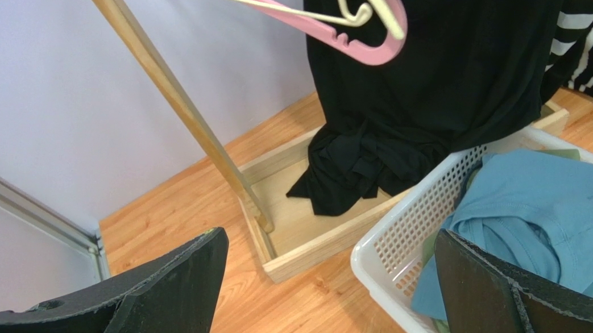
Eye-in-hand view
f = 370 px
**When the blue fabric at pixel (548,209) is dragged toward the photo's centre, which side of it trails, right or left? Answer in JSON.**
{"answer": "right"}

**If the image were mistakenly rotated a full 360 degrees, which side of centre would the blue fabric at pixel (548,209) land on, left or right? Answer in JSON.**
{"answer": "right"}

